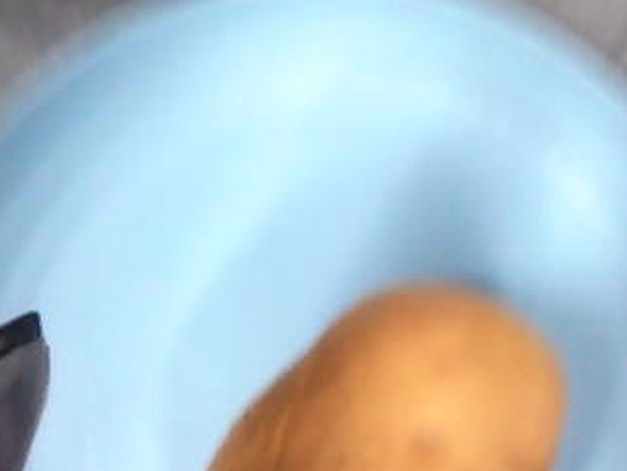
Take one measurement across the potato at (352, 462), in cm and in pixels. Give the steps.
Real size ≈ 6.5 cm
Edges: (212, 462), (551, 462)
Apparent size = 551 - 212 = 339 px
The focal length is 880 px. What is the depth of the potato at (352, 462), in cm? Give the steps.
Depth = focal length * real size / apparent size = 880 * 6.5 / 339 = 16.9 cm
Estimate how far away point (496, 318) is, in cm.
17.6
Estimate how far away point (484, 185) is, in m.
0.227
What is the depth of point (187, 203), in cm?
23.1
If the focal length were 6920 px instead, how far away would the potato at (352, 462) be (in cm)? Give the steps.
Depth = focal length * real size / apparent size = 6920 * 6.5 / 339 = 132.7 cm
